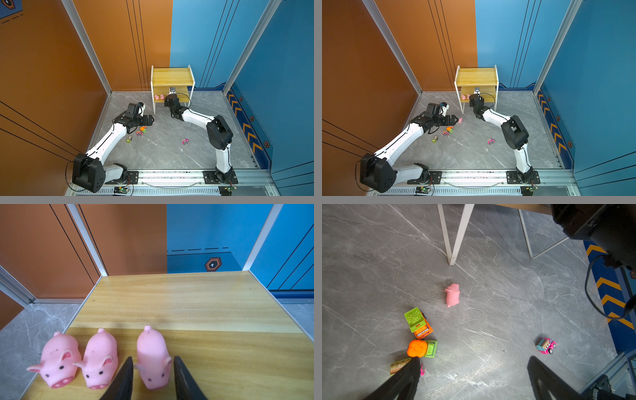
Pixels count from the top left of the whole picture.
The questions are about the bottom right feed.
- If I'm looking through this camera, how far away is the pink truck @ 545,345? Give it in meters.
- roughly 0.306 m
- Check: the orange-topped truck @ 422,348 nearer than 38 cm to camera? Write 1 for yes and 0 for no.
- 1
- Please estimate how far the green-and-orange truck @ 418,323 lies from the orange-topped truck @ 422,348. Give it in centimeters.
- roughly 4.2 cm
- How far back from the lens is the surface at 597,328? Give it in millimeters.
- roughly 463 mm
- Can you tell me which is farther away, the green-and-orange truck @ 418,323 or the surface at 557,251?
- the surface at 557,251
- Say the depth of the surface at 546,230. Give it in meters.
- roughly 0.437 m
